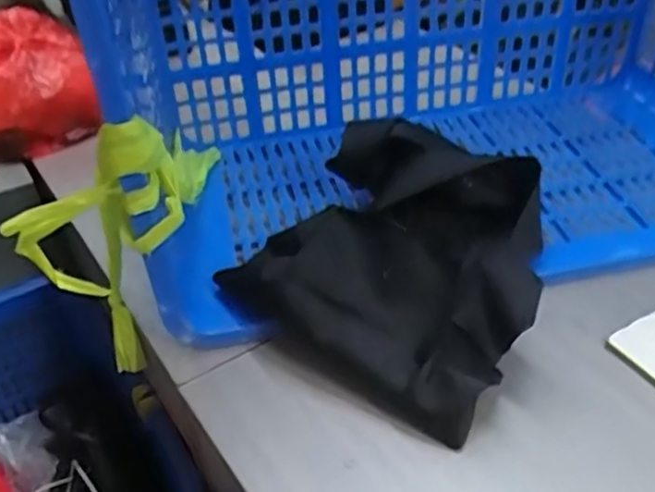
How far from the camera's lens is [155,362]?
0.615m

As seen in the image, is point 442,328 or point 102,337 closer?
point 442,328

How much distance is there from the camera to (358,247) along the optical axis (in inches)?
21.34

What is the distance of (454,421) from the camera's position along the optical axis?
50.2 cm

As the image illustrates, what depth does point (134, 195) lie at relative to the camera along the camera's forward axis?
1.604 feet

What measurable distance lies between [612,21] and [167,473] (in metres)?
0.703

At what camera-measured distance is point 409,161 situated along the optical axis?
2.086ft

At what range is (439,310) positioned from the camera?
1.726 feet

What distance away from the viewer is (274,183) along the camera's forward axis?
2.482ft

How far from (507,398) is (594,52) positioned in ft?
1.653

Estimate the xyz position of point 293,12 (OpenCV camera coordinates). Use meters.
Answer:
(-0.036, -0.248, 0.738)

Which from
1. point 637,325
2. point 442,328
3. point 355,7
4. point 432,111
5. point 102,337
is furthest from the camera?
point 102,337

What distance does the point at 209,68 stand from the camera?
29.80 inches

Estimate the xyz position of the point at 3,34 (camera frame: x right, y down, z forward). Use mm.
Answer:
(-412, -268, 882)

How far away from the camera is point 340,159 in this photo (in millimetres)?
666

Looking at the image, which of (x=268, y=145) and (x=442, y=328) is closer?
(x=442, y=328)

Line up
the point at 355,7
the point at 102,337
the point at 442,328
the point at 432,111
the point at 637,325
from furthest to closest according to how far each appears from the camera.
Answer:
1. the point at 102,337
2. the point at 432,111
3. the point at 355,7
4. the point at 637,325
5. the point at 442,328

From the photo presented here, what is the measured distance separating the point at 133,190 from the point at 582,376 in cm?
36.8

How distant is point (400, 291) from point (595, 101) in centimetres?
45.9

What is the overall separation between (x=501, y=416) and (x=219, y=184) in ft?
1.303

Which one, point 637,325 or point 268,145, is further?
point 268,145

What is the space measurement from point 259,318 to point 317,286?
0.079 m

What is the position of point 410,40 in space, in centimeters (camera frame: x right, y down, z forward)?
(9.4, -23.2, 78.5)
